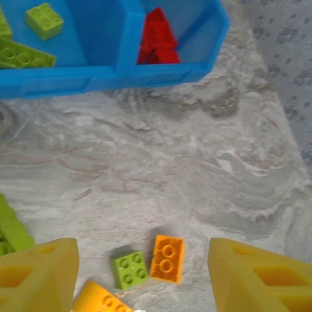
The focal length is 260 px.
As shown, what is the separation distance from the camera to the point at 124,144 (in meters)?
0.332

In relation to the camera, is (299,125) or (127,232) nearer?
(127,232)

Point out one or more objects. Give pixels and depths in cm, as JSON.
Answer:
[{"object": "marbled bench", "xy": [189, 163], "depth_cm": 37.9}]

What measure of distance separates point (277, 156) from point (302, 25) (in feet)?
1.069

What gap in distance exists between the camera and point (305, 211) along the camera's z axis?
0.492 m

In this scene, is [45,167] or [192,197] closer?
[45,167]

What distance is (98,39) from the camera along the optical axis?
30.0 centimetres

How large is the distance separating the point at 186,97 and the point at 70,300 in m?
0.374

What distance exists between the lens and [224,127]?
17.59 inches

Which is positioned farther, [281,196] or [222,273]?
[281,196]

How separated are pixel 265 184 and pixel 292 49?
36.4 cm

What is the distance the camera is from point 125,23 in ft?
0.834

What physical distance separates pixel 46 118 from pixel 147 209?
0.164 m

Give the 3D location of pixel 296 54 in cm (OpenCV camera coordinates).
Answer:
(32.7, -23.7, 61.0)

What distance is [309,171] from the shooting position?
0.610 metres

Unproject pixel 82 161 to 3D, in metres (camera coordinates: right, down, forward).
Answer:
(-0.086, 0.006, 0.295)

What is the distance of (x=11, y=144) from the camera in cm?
25.9

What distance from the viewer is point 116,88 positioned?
0.322 meters
